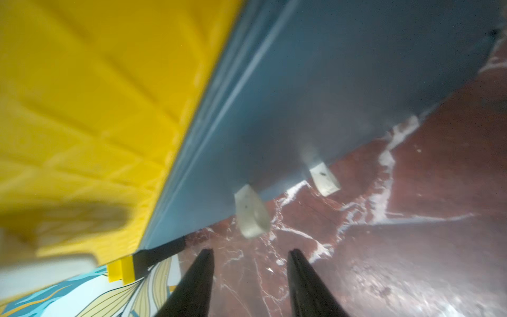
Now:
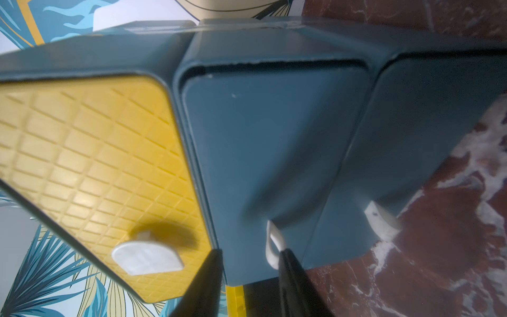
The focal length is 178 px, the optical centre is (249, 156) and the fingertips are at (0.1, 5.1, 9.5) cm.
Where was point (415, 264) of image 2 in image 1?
[320, 195]
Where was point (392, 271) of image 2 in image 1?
[298, 202]
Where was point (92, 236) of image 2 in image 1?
out of view
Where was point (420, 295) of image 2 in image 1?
[316, 216]
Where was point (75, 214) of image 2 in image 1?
out of view
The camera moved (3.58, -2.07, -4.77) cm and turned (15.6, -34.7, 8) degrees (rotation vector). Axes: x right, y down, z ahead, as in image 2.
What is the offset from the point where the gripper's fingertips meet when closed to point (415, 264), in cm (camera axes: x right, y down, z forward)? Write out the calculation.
Match in image 1: (320, 195)
Lens distortion: small
Without the rotation = (320, 195) rotated by (-15.6, 34.7, -8) degrees = (570, 274)
Shift in x = 570 - 415 = 155 px
Pixels from centre = 570 - 249 = 321 px
Depth = (focal length * move right - pixels from centre * move ahead) / shift = (178 * 3.58 - 321 * (-4.77)) / 155 = (637.24 - (-1531.17)) / 155 = 2168.41 / 155 = 14.0 cm
Right of the camera ≈ 13.1 cm
Down from the camera ≈ 8.0 cm
From the fingertips = (right, down, depth) - fingertips = (13.1, 8.0, 14.0) - (0.1, 5.1, 9.5) = (13.0, 2.9, 4.5) cm
Between the fingers? no
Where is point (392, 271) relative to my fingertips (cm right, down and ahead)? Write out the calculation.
Match in image 1: (298, 202)
Lens distortion: small
Without the rotation = (298, 202) rotated by (-15.6, 34.7, -8) degrees = (507, 283)
Shift in x = 507 - 392 = 115 px
Pixels from centre = 507 - 249 = 258 px
Depth = (focal length * move right - pixels from centre * move ahead) / shift = (178 * 3.58 - 258 * (-4.77)) / 115 = (637.24 - (-1230.66)) / 115 = 1867.9 / 115 = 16.2 cm
Right of the camera ≈ 13.1 cm
Down from the camera ≈ 9.8 cm
From the fingertips = (right, down, depth) - fingertips = (13.1, 9.8, 16.2) - (0.1, 5.1, 9.5) = (13.0, 4.7, 6.7) cm
Between the fingers? no
